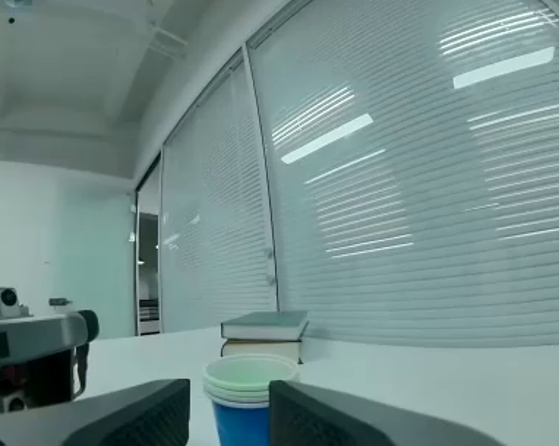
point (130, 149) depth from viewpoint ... 8.0 feet
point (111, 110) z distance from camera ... 7.4 feet
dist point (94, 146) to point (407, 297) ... 10.4 feet
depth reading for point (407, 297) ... 1.7 feet
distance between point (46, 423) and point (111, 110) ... 11.1 feet
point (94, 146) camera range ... 6.9 feet
